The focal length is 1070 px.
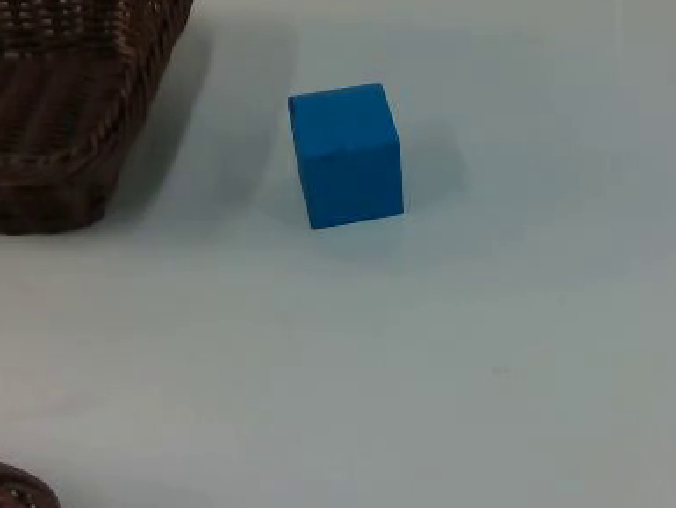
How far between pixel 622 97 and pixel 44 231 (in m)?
0.324

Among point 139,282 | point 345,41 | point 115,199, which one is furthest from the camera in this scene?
point 345,41

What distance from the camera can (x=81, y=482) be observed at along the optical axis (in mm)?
457

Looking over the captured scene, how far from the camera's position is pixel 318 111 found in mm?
541

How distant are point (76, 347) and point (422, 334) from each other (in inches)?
6.38

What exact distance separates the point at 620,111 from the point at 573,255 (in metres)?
0.118

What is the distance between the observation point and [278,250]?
545 mm

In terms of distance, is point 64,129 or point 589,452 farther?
point 64,129

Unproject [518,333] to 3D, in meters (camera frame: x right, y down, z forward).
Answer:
(0.084, 0.037, 0.494)

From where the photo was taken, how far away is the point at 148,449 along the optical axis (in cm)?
46.5

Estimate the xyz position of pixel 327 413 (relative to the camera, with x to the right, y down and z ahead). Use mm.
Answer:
(-5, 71, 470)

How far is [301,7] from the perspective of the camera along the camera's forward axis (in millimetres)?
696

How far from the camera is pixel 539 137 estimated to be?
59.2 centimetres

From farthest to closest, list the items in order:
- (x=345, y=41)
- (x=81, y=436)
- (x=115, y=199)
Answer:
(x=345, y=41) > (x=115, y=199) > (x=81, y=436)

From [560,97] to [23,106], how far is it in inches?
11.80

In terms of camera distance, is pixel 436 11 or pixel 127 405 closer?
pixel 127 405

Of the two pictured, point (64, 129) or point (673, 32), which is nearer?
point (64, 129)

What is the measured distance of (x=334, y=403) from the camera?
0.474m

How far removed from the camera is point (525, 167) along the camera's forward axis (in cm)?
57.5

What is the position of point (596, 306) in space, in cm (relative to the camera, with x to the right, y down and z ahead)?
(12.3, 2.5, 50.2)

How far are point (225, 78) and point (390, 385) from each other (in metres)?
0.252

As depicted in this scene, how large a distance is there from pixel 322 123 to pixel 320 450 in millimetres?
167

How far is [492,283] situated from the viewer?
0.517 meters
